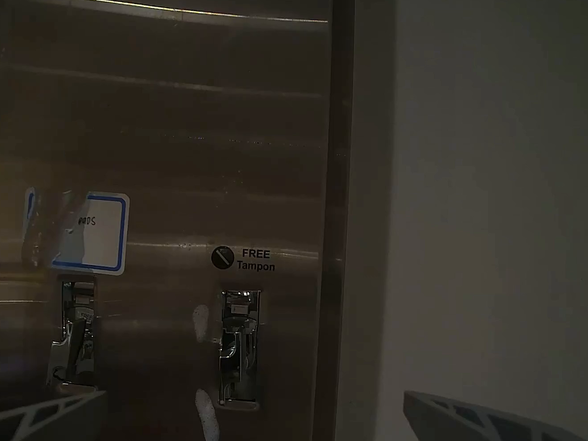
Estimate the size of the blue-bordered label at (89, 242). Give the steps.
Actual size ~ 5.8 cm
Opposite edges: (87, 272), (94, 193)
Size in the image = sqrt((94 - 87)**2 + (272 - 193)**2) = 79 px
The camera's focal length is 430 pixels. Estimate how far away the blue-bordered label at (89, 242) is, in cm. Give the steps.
Depth = focal length * actual size / size in the image = 430 * 5.8 / 79 = 31.6 cm
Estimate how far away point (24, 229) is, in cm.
31.8
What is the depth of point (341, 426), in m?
0.358
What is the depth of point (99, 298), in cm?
31.6
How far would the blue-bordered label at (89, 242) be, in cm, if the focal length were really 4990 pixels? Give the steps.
Depth = focal length * actual size / size in the image = 4990 * 5.8 / 79 = 366.4 cm
